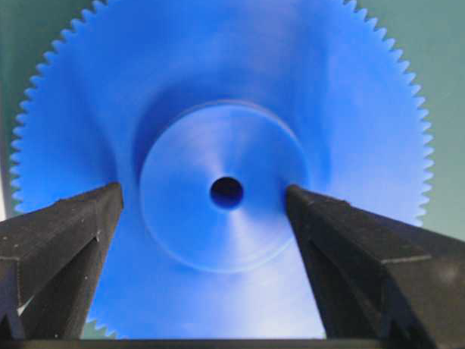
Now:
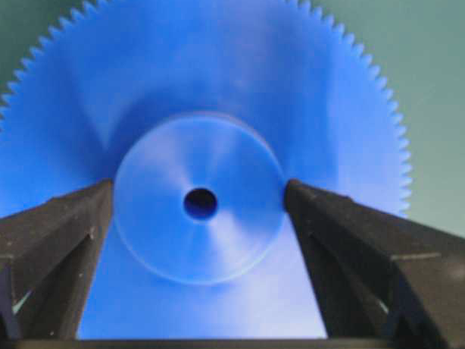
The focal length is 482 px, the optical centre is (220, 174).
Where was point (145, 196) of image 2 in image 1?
[171, 187]
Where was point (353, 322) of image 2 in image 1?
on the gripper
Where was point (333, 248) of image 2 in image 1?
on the gripper
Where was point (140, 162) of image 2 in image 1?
[169, 153]
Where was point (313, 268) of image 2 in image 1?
on the gripper
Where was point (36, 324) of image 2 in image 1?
on the gripper
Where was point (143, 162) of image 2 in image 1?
[172, 153]
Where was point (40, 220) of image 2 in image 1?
on the gripper
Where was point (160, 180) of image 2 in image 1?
[186, 172]
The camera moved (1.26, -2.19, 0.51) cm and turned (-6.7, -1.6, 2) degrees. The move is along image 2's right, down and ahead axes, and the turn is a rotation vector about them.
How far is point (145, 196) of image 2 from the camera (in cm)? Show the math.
Match in image 1: (171, 187)
Lens distortion: small
With the camera's turn undone = (171, 187) rotated by (6.7, 1.6, -2) degrees = (184, 132)
Disparity in y = 132 - 196 = -64 px
Pixels from centre = 132 - 174 = -42 px
Depth = (focal length · move down - pixels from centre · move ahead) / disparity = (482 · (-2.19) - (-42) · 0.51) / (-64) = (-1055.58 - (-21.42)) / (-64) = -1034.16 / (-64) = 16.2 cm
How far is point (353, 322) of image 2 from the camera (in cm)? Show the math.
Match in image 1: it moves with the camera, so can't triangulate
Depth by eye ≈ 12.4 cm
